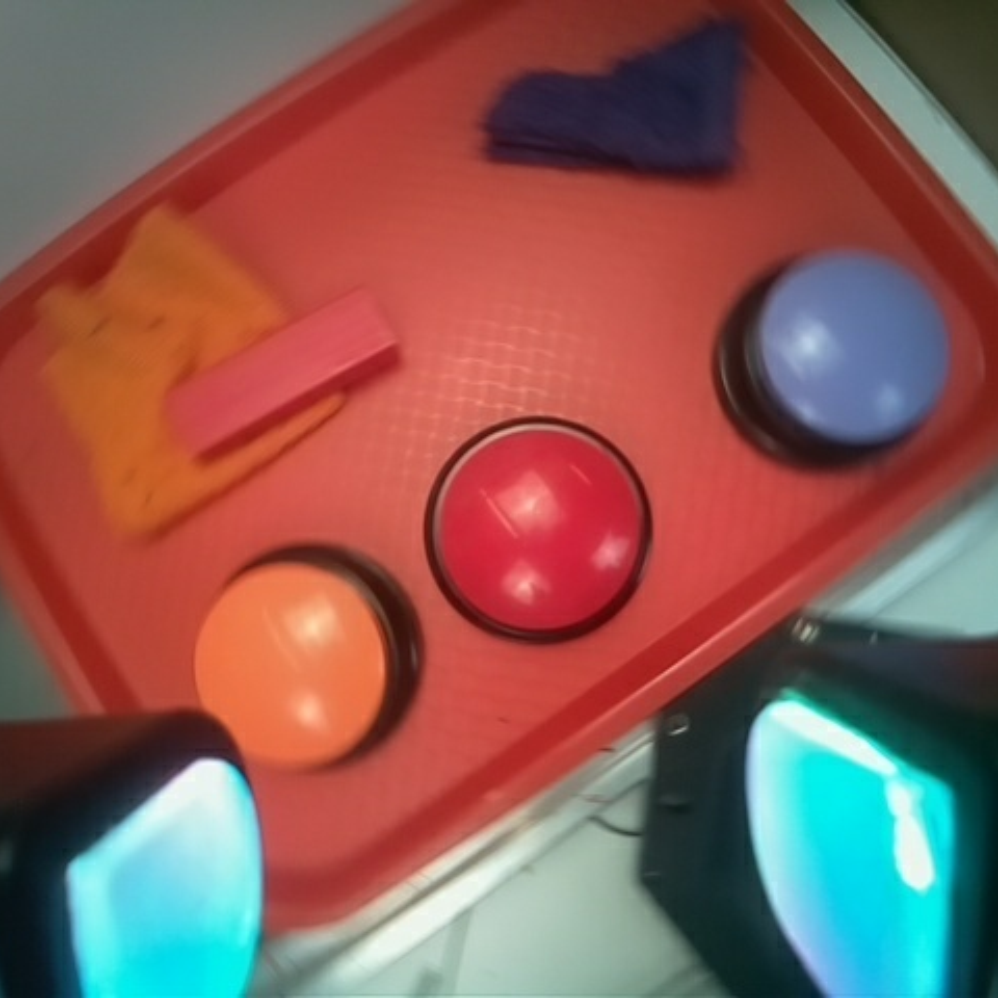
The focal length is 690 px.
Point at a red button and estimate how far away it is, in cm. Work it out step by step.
Pixel: (539, 527)
Edges: (429, 532), (649, 532)
Span in pixels = 649 − 429 = 220 px
Physical span ≈ 8.2 cm
Distance = focal length × physical span / span in pixels = 690 × 8.2 / 220 = 25.7 cm
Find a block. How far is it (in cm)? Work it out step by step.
Pixel: (283, 371)
Edges: (175, 428), (387, 322)
Span in pixels = √((387 − 175)² + (428 − 322)²) = 237 px
Physical span ≈ 9.6 cm
Distance = focal length × physical span / span in pixels = 690 × 9.6 / 237 = 27.9 cm
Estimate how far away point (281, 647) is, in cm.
24.2
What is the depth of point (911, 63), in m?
0.293
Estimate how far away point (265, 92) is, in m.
0.297
